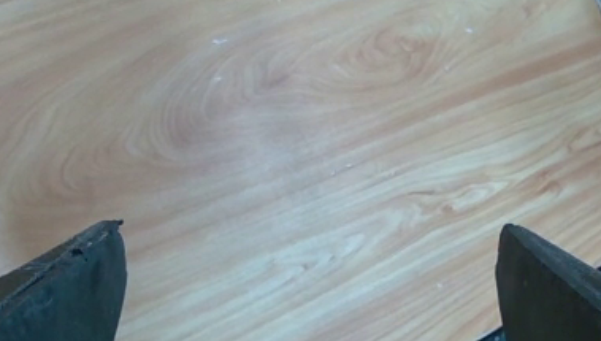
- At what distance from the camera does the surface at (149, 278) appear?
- 31.6 centimeters or so.
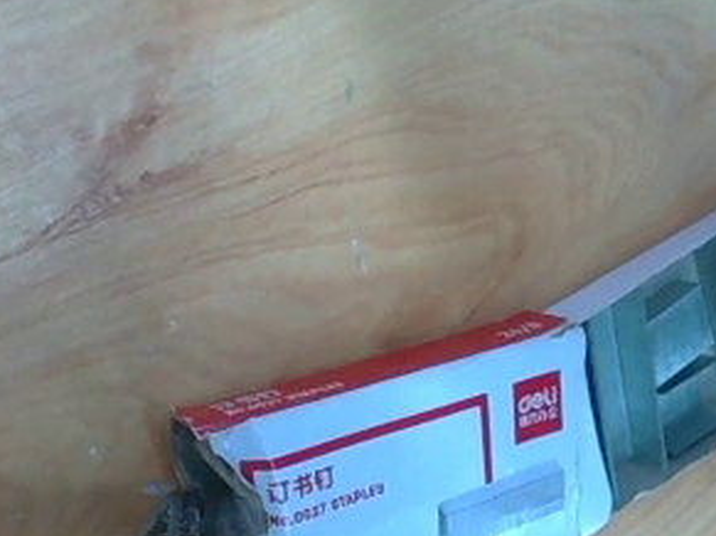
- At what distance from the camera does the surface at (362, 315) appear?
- 16.2 centimeters or so.
